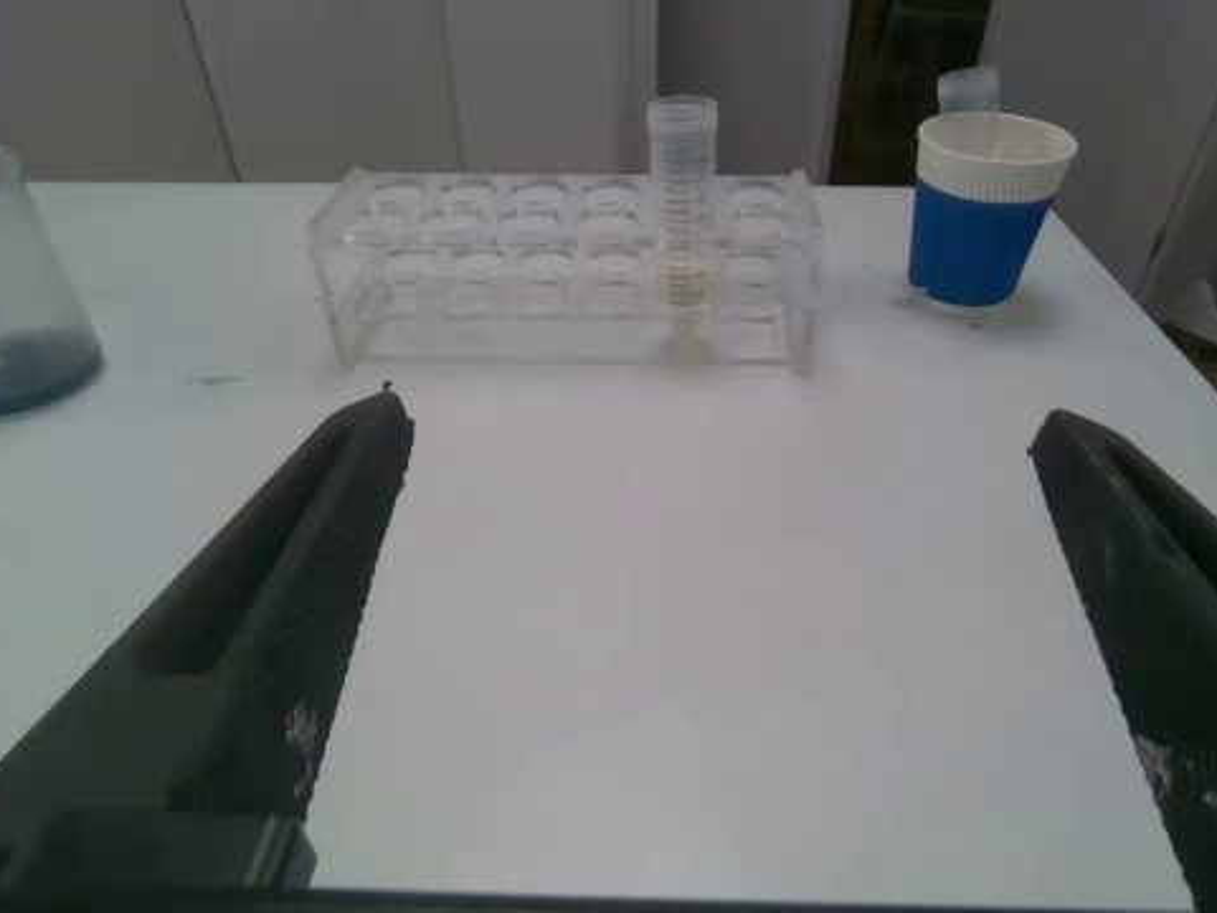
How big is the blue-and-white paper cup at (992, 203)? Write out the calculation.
Real size ≈ 10.1 cm
Edges: (986, 306), (999, 114)
Size in pixels = √((999 − 986)² + (306 − 114)²) = 192 px
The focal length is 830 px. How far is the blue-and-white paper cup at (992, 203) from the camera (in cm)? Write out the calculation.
Distance from the camera = focal length × real size / size in pixels = 830 × 10.1 / 192 = 43.7 cm
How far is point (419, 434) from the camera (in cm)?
37.4
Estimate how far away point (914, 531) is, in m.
0.33
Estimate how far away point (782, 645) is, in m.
0.29
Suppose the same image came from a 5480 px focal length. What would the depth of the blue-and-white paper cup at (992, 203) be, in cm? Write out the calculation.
Distance from the camera = focal length × real size / size in pixels = 5480 × 10.1 / 192 = 288.3 cm
